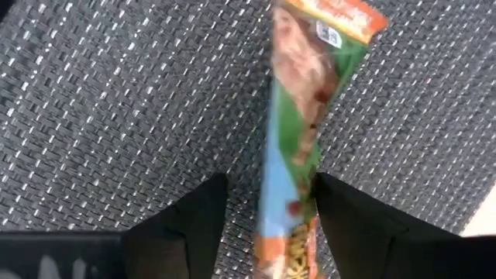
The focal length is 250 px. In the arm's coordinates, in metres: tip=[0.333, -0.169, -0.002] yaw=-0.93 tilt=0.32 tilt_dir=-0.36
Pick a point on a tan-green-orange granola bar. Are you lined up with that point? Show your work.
Tan-green-orange granola bar: at (298, 147)
Where the gripper would land: (273, 185)
Offset right in the picture ≈ 0.006 m
Offset up in the picture ≈ 0.019 m
Picture right, in the arm's axes = (cos(yaw), sin(yaw)) = (cos(-0.93), sin(-0.93)) = (0.598, -0.802)
Picture up, in the arm's axes = (-sin(yaw), cos(yaw)) = (0.802, 0.598)
Move = offset right × picture right + offset up × picture up = 0.006 × (0.598, -0.802) + 0.019 × (0.802, 0.598) = (0.019, 0.007) m
New position = tip + move = (0.333, -0.169) + (0.019, 0.007) = (0.352, -0.162) m
Length of the move = √(0.019² + 0.007²) = 0.02025 m
Lined up (within 0.02 m)? 0.02025 ≥ 0.02, so no
